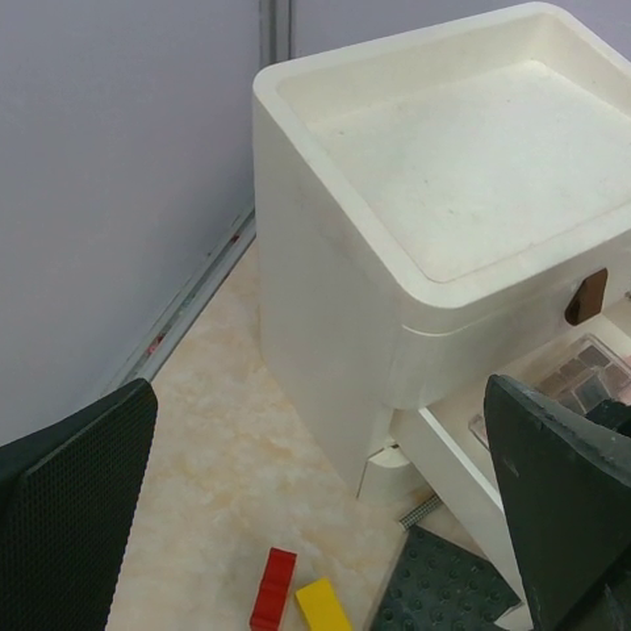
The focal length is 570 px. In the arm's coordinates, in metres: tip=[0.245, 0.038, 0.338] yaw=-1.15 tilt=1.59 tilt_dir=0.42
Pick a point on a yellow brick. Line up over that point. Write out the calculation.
Yellow brick: at (320, 605)
Where the gripper would land: (305, 514)
Offset right in the picture ≈ 0.019 m
Offset up in the picture ≈ 0.023 m (measured in the arm's xy plane; from this camera angle, the point appears below the landing spot)
Picture right, in the arm's axes = (cos(yaw), sin(yaw)) = (cos(-1.15), sin(-1.15)) = (0.408, -0.913)
Picture up, in the arm's axes = (-sin(yaw), cos(yaw)) = (0.913, 0.408)
Move = offset right · picture right + offset up · picture up = 0.019 · (0.408, -0.913) + 0.023 · (0.913, 0.408) = (0.029, -0.008) m
New position = tip + move = (0.245, 0.038) + (0.029, -0.008) = (0.274, 0.030) m
Distance to move = √(0.029² + (-0.008)²) = 0.030 m
Lined up before the move (within 0.02 m)? 0.030 ≥ 0.02, so no
